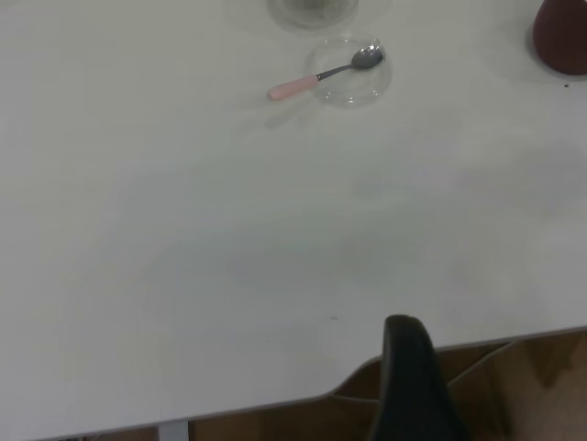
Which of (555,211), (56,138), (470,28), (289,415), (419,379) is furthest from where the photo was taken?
(289,415)

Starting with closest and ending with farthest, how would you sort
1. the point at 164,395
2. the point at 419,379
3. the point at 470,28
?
1. the point at 419,379
2. the point at 164,395
3. the point at 470,28

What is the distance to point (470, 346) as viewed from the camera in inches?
18.48

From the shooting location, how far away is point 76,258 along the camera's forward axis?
50.2cm

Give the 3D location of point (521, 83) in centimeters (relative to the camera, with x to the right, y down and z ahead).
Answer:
(22.3, -14.5, 57.1)

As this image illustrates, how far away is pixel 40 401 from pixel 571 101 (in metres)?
0.55

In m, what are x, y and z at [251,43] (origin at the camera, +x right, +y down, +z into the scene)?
(-0.051, -0.195, 0.600)

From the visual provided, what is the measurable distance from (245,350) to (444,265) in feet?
0.61

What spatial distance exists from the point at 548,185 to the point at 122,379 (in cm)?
41.2

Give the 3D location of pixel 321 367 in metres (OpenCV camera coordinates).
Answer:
(0.018, 0.114, 0.458)

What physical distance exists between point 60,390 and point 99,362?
3.5 cm

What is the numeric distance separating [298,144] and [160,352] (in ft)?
0.76

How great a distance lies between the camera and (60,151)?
1.800ft

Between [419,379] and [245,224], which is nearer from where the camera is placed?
[419,379]

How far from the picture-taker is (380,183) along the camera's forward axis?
0.53 m

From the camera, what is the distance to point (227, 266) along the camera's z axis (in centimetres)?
49.6

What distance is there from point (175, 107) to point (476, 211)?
0.31 meters

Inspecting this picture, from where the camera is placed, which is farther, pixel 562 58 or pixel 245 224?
pixel 562 58

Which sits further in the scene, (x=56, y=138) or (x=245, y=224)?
(x=56, y=138)

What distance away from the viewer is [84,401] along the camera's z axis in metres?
0.45

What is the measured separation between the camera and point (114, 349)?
1.535 feet

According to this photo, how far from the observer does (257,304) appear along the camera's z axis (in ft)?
1.58

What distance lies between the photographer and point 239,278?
0.49m
